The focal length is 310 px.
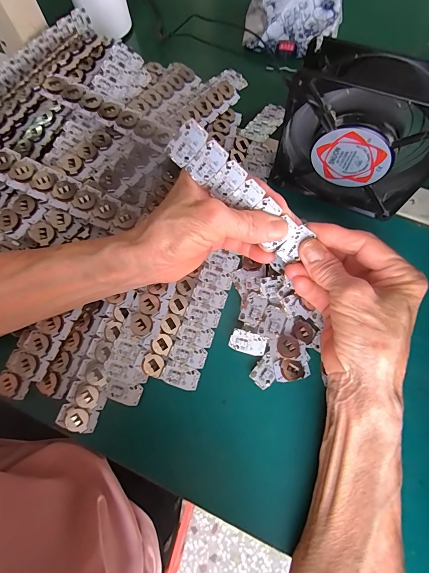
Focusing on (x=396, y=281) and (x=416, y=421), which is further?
(x=416, y=421)

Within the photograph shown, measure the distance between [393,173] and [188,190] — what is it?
0.20 meters

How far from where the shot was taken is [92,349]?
25.8cm

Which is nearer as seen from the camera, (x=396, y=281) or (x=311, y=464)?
(x=396, y=281)

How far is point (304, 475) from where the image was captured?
23.3 centimetres

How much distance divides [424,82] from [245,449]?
296mm

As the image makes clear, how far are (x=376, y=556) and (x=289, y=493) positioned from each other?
0.07 m

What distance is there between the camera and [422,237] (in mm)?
299

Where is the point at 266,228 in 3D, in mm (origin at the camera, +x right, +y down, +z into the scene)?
(38, -42, 223)

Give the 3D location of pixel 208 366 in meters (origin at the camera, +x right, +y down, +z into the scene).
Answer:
(-0.005, 0.067, 0.260)

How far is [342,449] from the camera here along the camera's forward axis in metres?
0.20

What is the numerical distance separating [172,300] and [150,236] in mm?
74

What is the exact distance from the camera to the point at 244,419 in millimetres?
247

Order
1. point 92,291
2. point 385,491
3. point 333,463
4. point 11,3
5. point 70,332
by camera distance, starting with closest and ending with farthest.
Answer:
point 385,491
point 333,463
point 92,291
point 70,332
point 11,3

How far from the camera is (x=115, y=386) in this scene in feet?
0.84

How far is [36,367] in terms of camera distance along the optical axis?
9.85 inches

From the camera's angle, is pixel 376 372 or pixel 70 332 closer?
pixel 376 372

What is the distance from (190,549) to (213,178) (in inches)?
39.86

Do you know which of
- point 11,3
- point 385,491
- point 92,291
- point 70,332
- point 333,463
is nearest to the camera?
point 385,491

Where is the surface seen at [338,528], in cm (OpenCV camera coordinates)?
(7.7, 15.0, 19.1)

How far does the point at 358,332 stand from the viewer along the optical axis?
193 millimetres

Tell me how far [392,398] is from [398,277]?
0.08 meters

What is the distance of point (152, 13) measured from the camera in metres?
0.41
